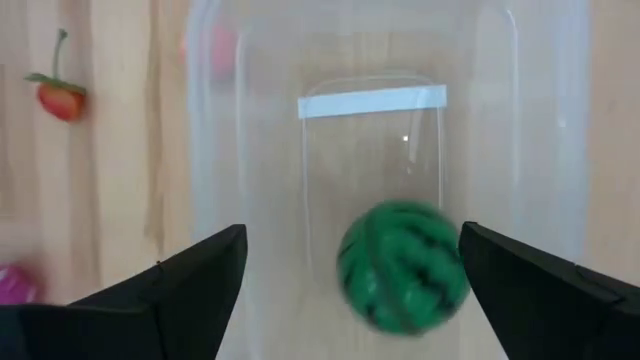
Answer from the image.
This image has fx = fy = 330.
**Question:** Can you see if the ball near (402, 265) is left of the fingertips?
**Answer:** no

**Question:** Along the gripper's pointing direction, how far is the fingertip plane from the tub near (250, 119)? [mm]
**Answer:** 100 mm

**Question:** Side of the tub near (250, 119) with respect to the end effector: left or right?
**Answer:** left

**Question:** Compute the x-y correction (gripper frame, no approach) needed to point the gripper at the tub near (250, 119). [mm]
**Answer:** 53 mm left, 22 mm up

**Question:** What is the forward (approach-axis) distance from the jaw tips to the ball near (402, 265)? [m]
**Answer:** 0.021 m

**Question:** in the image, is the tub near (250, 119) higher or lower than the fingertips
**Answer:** higher

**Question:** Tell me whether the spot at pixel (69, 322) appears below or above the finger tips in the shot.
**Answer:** below

